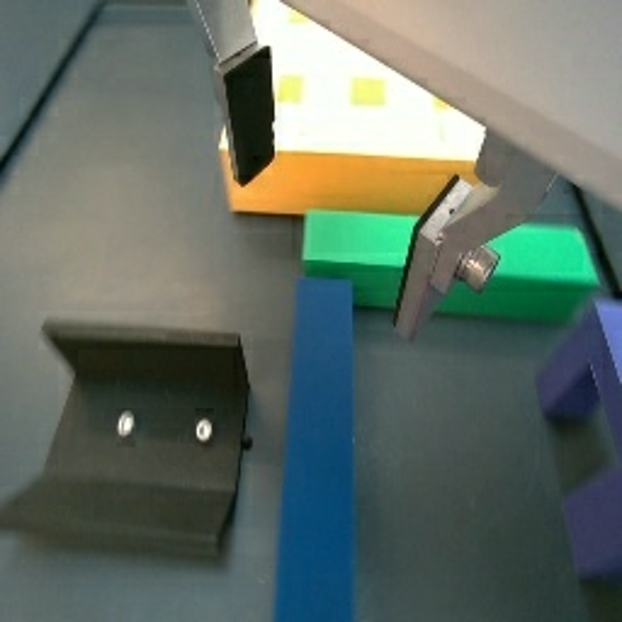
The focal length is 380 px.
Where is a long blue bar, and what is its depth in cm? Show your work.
Position in the image: (317, 443)
Edge pixels: (287, 449), (353, 449)
Span in pixels = 353 − 287 = 66 px
Physical span ≈ 3.5 cm
Distance = focal length × physical span / span in pixels = 380 × 3.5 / 66 = 20.2 cm
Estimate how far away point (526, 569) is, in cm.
20.9
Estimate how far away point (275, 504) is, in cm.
22.6
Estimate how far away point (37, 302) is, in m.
0.290
